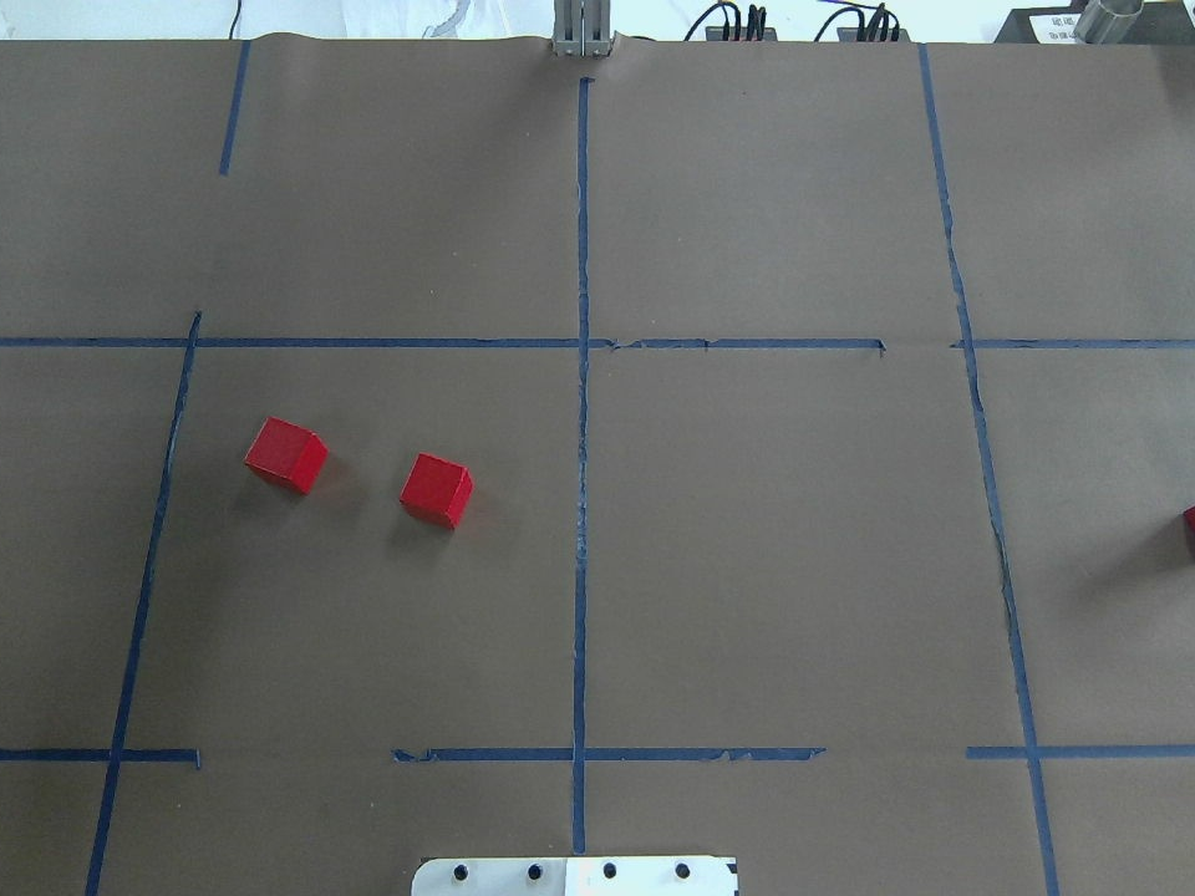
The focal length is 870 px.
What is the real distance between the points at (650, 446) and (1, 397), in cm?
64.7
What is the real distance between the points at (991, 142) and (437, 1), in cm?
75.1
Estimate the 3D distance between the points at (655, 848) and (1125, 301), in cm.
73.4
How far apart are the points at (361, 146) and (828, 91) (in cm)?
54.3
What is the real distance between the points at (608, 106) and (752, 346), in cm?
34.3
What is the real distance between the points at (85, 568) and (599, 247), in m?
0.594
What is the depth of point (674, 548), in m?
0.822
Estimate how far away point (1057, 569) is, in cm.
81.9
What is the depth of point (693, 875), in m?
0.709
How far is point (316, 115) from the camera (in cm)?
99.2
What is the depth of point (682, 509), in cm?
83.2
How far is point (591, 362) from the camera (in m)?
0.887
